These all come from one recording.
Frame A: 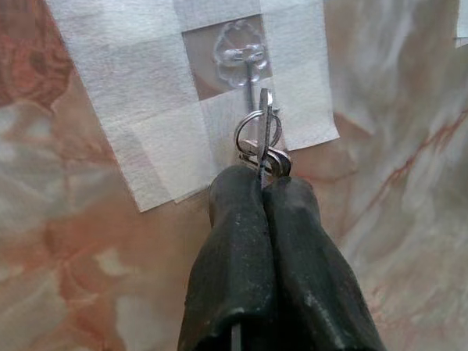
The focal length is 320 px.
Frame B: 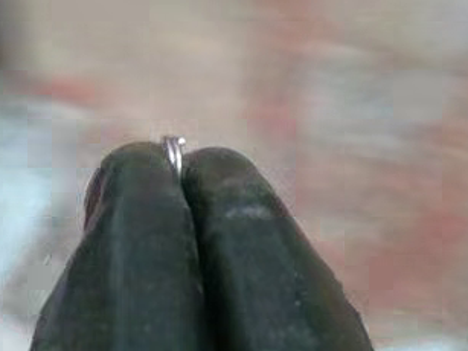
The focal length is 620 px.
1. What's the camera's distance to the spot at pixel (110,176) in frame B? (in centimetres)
approx. 8 cm
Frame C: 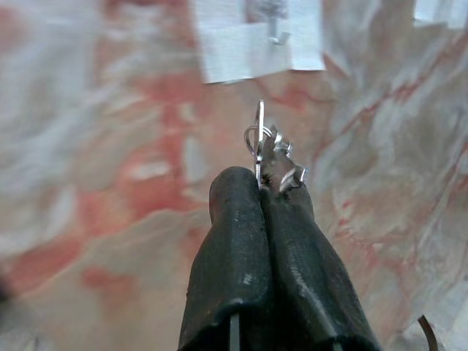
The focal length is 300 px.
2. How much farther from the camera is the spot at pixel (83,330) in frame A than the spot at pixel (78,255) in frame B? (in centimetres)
6 cm
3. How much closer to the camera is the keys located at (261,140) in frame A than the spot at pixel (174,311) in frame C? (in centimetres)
14 cm
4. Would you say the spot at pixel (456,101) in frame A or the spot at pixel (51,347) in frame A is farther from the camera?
the spot at pixel (456,101) in frame A
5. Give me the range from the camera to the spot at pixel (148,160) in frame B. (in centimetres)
approx. 8 cm
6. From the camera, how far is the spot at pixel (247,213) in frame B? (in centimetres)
approx. 7 cm
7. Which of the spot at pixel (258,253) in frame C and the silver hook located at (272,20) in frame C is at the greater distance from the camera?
the silver hook located at (272,20) in frame C
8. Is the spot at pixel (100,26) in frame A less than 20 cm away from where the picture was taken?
yes
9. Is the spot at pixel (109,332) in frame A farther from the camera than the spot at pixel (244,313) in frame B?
yes
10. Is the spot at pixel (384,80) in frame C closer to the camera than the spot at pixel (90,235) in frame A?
no
